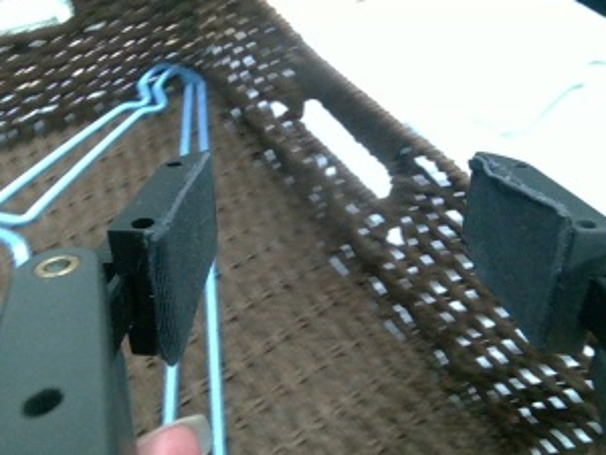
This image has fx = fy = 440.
So how much further back is the spot at pixel x=425, y=241 than the spot at pixel x=172, y=255, then? No need to be exact. Reply in plain English.
Answer: The extra depth of the spot at pixel x=425, y=241 over the spot at pixel x=172, y=255 is 13 cm.
So how much further back is the spot at pixel x=370, y=41 than the spot at pixel x=411, y=233, then? No need to be exact. Reply in plain English.
Answer: The extra depth of the spot at pixel x=370, y=41 over the spot at pixel x=411, y=233 is 23 cm.
So how much further back is the spot at pixel x=443, y=340 than the spot at pixel x=451, y=178, then? No need to be exact. Reply in plain English.
Answer: The extra depth of the spot at pixel x=443, y=340 over the spot at pixel x=451, y=178 is 4 cm.
